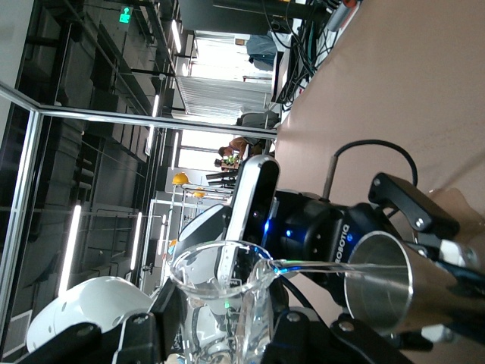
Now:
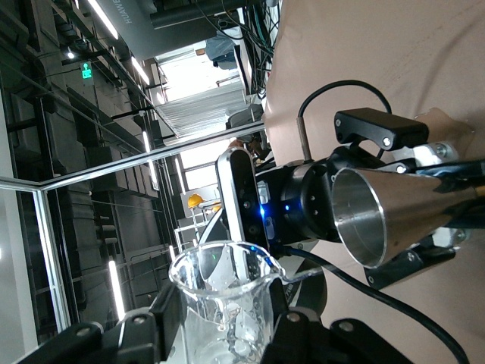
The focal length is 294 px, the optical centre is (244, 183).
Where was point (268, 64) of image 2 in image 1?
[304, 81]
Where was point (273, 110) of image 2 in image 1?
[292, 126]
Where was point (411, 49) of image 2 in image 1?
[454, 127]
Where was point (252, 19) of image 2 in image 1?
[306, 34]
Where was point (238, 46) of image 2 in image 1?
[281, 53]
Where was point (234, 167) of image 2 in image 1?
[262, 175]
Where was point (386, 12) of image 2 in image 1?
[444, 84]
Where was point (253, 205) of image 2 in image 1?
[261, 217]
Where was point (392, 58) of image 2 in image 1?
[432, 127]
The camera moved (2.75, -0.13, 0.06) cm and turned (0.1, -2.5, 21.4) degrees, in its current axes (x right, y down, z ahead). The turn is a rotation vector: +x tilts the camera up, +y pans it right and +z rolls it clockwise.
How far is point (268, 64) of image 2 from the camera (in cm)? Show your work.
Same point in image 1: (304, 81)
Lens distortion: small
Corrected for the turn = (304, 81) rotated by (-0.1, 2.5, -21.4) degrees = (275, 64)
Shift in x = 275 − 268 = 7 px, too small to triangulate
Depth ≈ 101.2 cm
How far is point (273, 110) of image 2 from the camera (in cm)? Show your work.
Same point in image 1: (292, 126)
Lens distortion: small
Corrected for the turn = (292, 126) rotated by (-0.1, 2.5, -21.4) degrees = (281, 110)
Shift in x = 281 − 273 = 8 px, too small to triangulate
Depth ≈ 109.4 cm
